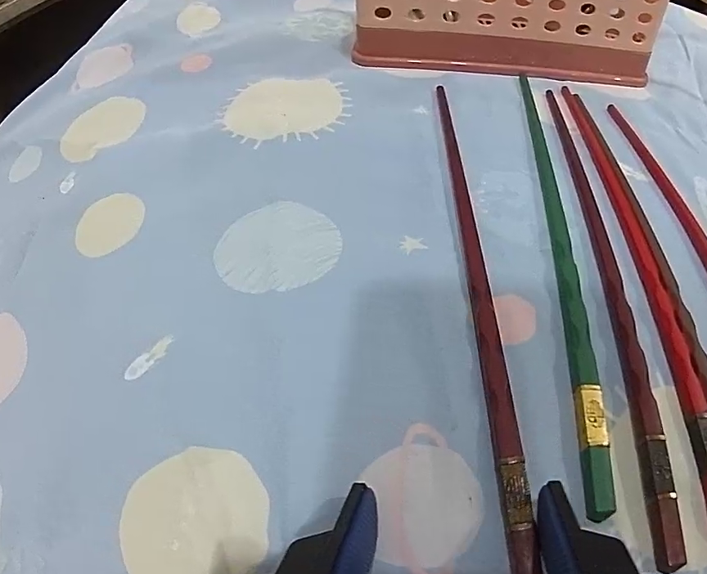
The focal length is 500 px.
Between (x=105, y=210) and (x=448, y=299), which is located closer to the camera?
(x=448, y=299)

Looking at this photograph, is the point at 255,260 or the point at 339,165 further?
the point at 339,165

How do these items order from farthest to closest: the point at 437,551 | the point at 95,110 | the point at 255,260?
the point at 95,110
the point at 255,260
the point at 437,551

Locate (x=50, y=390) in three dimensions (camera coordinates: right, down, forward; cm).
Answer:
(-10.7, 3.0, 14.9)

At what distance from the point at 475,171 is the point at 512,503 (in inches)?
5.41

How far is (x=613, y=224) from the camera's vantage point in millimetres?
182

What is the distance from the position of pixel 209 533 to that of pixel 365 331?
0.076m

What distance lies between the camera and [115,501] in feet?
0.405

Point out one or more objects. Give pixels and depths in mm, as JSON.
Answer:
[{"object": "maroon chopstick", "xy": [491, 356], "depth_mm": 145}]

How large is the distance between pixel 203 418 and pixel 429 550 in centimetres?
7.4

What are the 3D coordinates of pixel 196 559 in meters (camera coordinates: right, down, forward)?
(-0.044, 0.067, 0.112)

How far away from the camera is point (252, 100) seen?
0.252 m

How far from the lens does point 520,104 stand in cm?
24.1

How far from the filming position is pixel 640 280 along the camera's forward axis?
163 mm

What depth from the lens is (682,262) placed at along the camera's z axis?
0.168 m

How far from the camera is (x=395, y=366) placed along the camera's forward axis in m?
0.147

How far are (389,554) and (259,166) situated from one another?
0.537 feet

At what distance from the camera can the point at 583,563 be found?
74 mm
